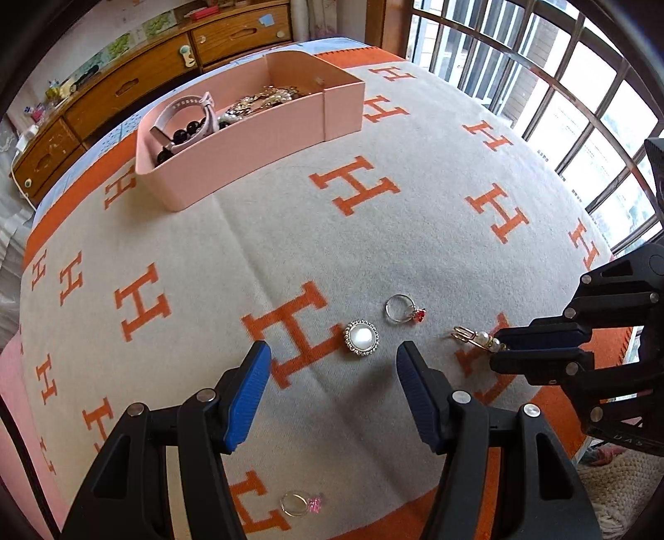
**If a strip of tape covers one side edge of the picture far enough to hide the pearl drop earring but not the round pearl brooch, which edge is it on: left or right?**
Right.

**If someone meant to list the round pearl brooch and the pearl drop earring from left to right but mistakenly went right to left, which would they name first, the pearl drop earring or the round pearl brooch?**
The pearl drop earring.

